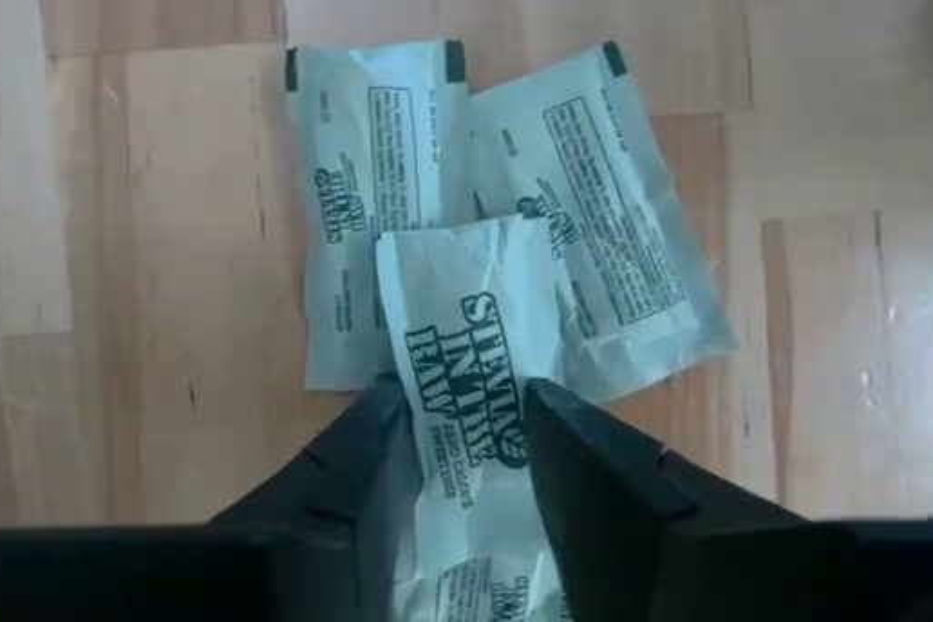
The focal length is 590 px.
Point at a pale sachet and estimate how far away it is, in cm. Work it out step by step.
Location: (376, 98)
Edge pixels: (308, 219), (474, 208)
Size in pixels = √((474 − 308)² + (219 − 208)²) = 166 px
Actual size ≈ 3.1 cm
Distance from the camera = focal length × actual size ÷ size in pixels = 590 × 3.1 ÷ 166 = 11.0 cm
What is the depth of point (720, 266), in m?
0.11
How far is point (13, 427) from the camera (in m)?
0.11
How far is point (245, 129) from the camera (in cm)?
10.8
